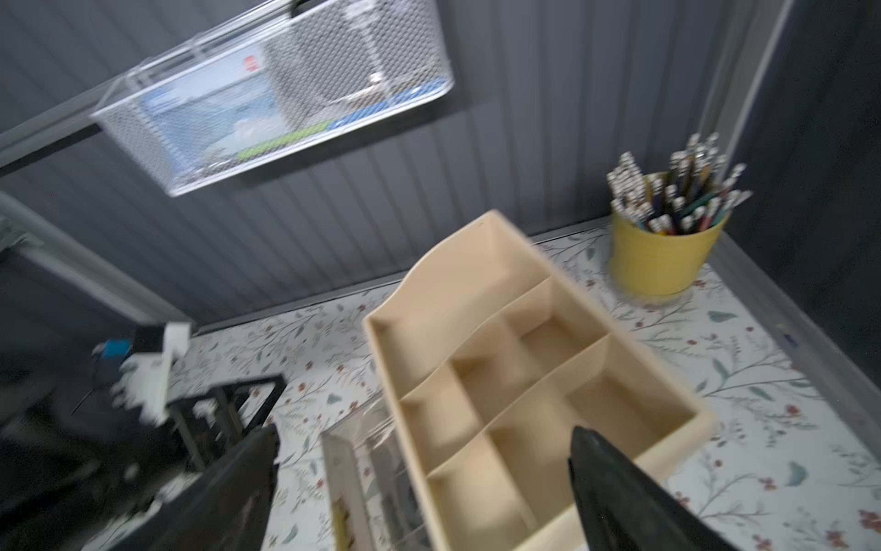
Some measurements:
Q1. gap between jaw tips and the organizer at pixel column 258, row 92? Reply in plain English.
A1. approx 16.8 inches

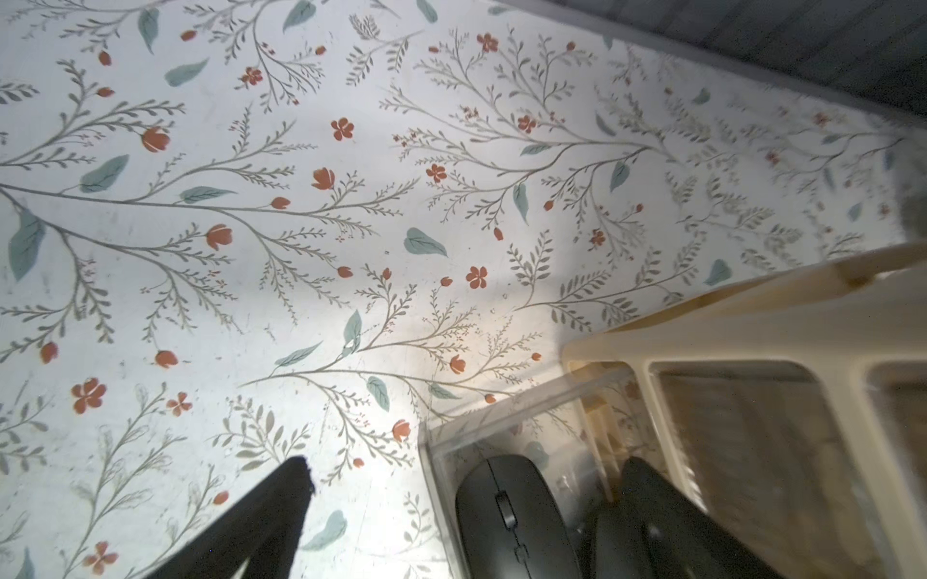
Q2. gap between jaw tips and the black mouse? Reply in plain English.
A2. approx 4.3 inches

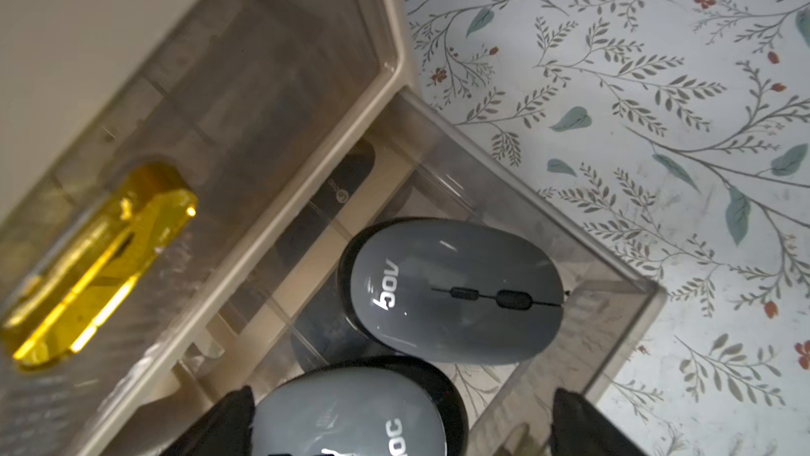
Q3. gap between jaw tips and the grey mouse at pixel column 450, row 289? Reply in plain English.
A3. approx 2.6 inches

